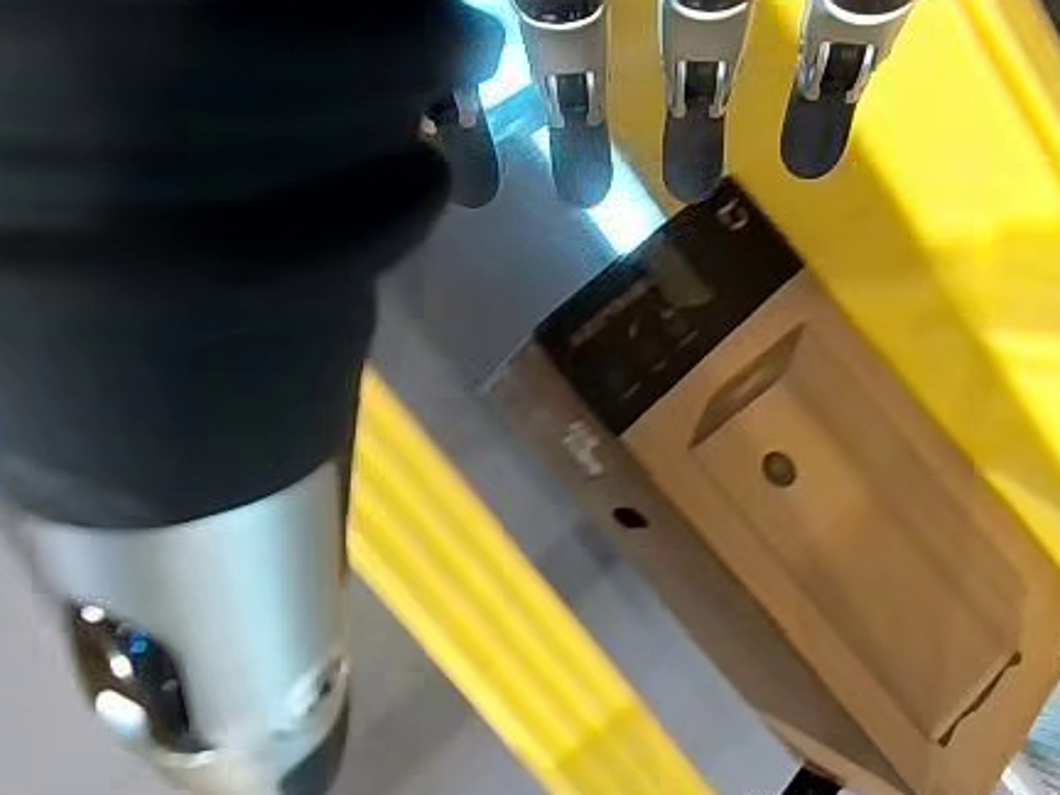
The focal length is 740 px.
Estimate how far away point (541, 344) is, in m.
0.628
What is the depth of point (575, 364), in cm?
63.8
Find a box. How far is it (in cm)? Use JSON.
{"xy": [700, 396], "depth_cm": 67.7}
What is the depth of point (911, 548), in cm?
70.7
